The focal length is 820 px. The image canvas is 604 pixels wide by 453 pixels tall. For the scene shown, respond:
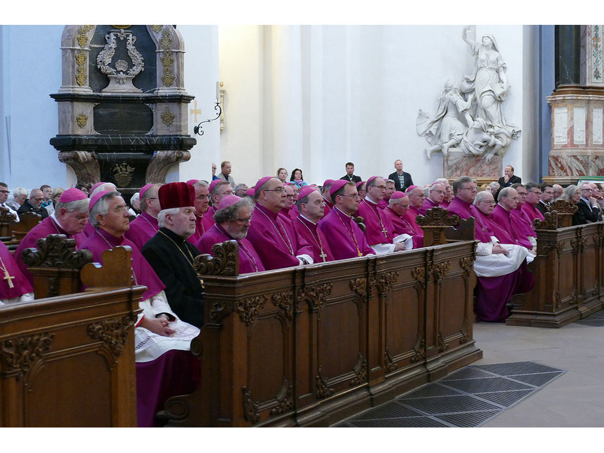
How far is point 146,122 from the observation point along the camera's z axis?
11266 millimetres

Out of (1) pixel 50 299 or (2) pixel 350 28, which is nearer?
(1) pixel 50 299

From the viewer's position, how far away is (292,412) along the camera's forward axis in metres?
4.64

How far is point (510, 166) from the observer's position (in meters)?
16.3

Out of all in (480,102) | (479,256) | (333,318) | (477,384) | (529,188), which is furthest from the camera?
(480,102)

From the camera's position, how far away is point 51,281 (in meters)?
3.73

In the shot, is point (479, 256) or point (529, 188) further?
point (529, 188)

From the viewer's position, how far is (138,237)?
5891 millimetres

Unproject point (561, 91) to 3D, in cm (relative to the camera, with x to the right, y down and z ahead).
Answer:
(534, -277, 1680)

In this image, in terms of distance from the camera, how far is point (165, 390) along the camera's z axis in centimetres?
441

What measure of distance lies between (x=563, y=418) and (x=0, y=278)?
11.8ft

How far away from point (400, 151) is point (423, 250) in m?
13.0

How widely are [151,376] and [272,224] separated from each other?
2.11m

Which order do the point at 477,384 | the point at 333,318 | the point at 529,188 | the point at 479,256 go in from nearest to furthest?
the point at 333,318
the point at 477,384
the point at 479,256
the point at 529,188

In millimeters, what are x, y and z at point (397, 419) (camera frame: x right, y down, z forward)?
(608, 1224, 5176)

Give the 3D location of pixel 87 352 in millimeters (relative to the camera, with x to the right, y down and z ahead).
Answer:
(-901, 529, 3420)

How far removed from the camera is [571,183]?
16469 millimetres

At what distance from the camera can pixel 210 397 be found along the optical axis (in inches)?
166

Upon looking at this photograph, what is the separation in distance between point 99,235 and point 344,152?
1396 centimetres

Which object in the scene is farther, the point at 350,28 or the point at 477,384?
the point at 350,28

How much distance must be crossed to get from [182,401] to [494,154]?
1482 centimetres

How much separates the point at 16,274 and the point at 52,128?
6887 mm

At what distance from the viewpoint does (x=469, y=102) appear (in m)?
18.2
